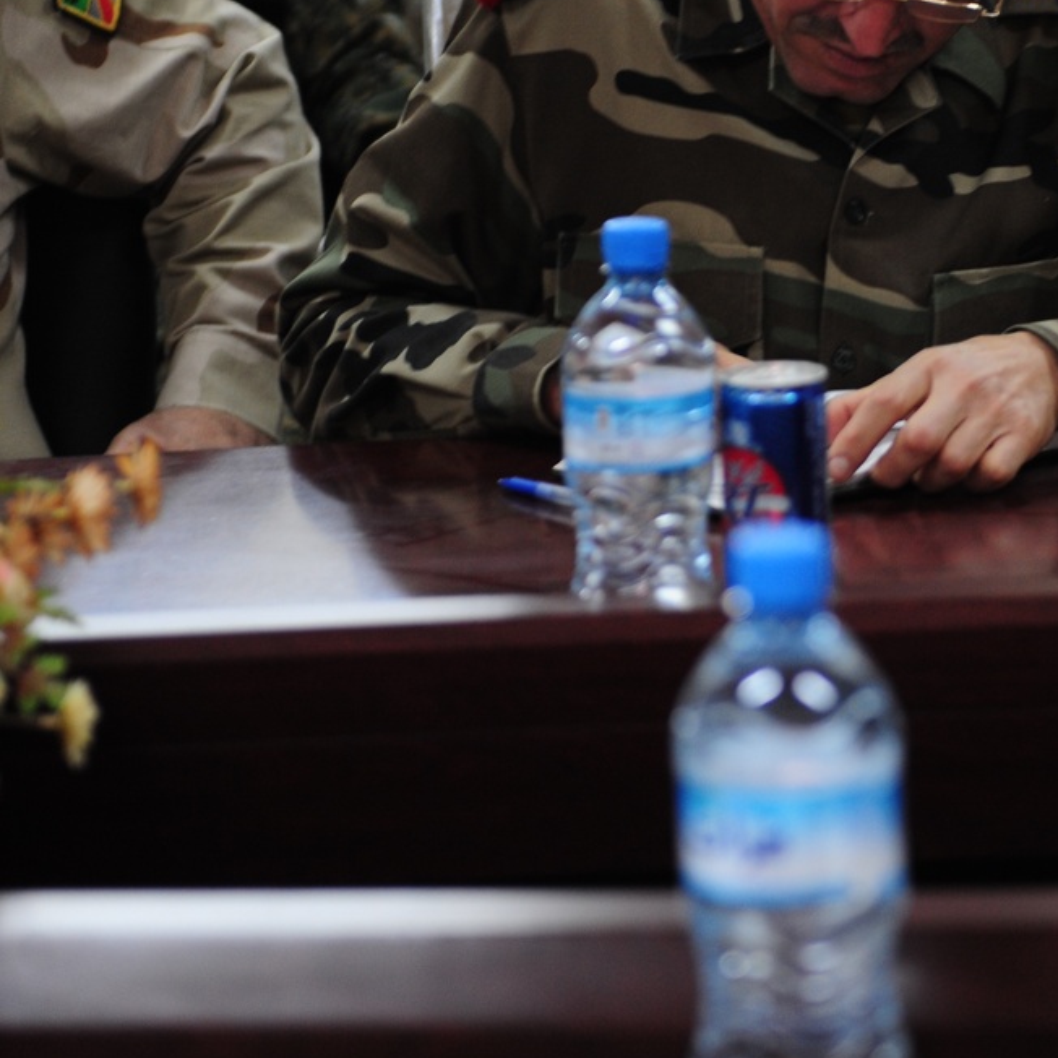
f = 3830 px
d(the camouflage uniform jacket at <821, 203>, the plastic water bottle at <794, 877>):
0.89 m
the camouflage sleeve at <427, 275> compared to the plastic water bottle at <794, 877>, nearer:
the plastic water bottle
